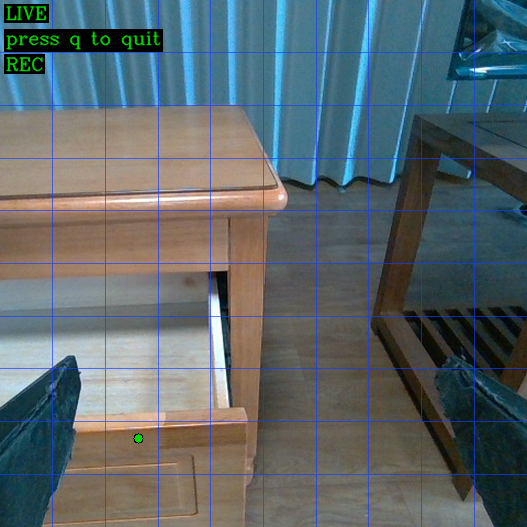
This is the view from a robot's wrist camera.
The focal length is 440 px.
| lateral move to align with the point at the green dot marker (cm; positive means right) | -6.1 |
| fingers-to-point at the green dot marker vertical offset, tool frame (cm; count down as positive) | 17.9 |
